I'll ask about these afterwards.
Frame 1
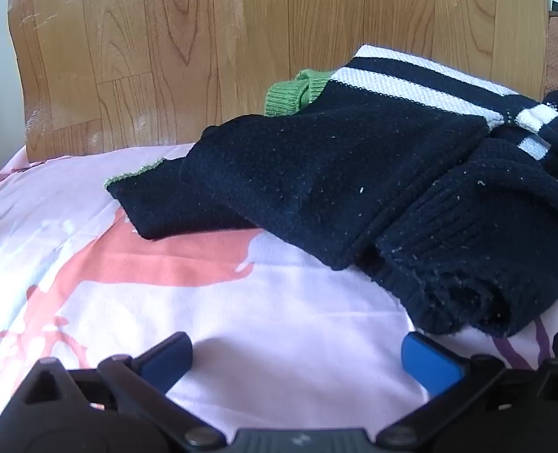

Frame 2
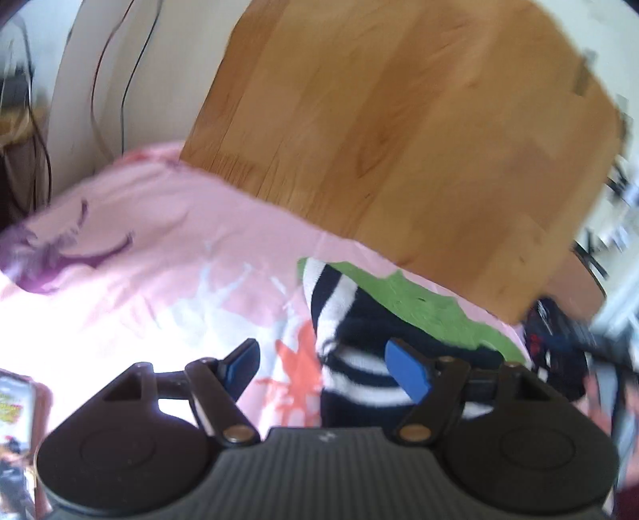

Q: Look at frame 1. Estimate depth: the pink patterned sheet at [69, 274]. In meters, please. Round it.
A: 0.18 meters
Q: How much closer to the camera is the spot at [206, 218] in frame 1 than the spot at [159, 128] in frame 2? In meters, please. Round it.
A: 0.18 meters
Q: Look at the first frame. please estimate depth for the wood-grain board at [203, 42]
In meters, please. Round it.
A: 0.29 meters
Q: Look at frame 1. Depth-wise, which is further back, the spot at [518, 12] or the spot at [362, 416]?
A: the spot at [518, 12]
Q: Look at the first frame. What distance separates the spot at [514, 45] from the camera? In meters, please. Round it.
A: 0.24 meters
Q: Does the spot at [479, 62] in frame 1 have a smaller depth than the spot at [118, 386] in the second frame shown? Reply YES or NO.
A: NO
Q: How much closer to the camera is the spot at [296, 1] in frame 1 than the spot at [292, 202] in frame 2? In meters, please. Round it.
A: 0.20 meters
